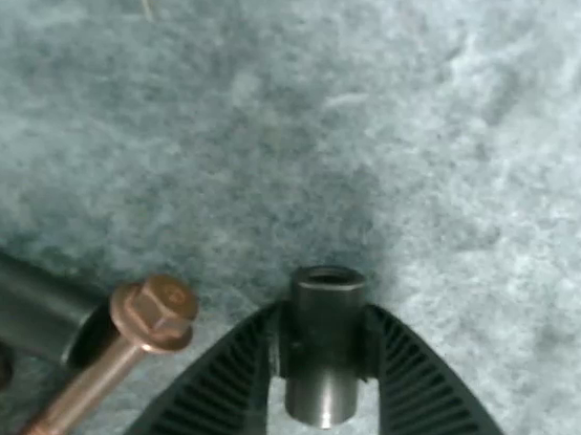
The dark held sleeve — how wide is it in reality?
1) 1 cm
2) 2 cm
2
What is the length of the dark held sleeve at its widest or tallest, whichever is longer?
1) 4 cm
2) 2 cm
1
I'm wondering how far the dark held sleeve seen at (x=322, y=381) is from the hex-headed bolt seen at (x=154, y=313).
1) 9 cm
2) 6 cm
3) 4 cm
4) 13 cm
3
